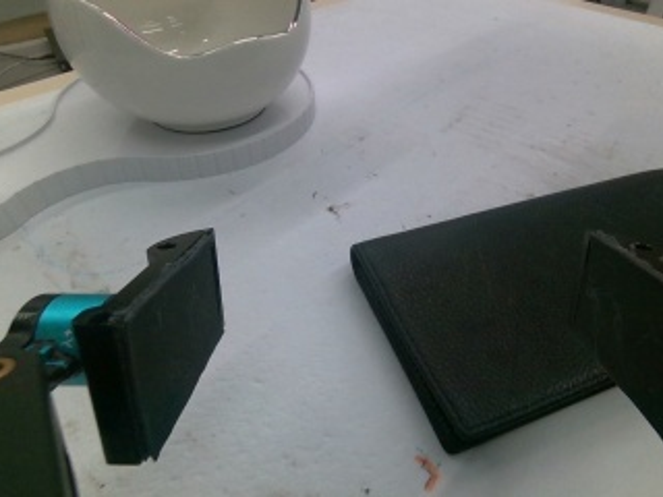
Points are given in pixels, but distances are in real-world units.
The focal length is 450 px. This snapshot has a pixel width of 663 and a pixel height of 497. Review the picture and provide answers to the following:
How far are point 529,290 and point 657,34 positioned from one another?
1.522 ft

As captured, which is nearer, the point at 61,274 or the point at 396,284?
the point at 396,284

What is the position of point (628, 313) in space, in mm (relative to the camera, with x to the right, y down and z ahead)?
(57, 13, 83)

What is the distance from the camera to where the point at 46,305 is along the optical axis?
0.256 feet

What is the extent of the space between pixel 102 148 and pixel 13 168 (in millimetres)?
44

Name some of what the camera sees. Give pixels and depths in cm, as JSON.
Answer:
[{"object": "wallet", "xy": [539, 288], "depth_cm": 18.1}]

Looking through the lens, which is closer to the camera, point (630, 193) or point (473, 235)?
point (473, 235)

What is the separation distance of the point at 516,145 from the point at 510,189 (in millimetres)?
52

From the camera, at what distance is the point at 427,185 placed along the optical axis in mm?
260

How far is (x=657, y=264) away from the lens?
8.0 centimetres

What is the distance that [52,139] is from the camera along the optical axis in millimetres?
268

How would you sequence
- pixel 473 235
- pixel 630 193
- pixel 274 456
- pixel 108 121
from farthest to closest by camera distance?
pixel 108 121 > pixel 630 193 > pixel 473 235 > pixel 274 456

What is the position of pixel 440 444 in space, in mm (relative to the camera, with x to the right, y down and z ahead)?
(37, 67, 152)

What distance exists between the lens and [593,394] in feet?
0.516

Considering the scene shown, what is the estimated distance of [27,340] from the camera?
0.074 meters

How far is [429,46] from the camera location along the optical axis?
0.419 meters

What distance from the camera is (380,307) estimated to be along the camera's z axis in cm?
18.2
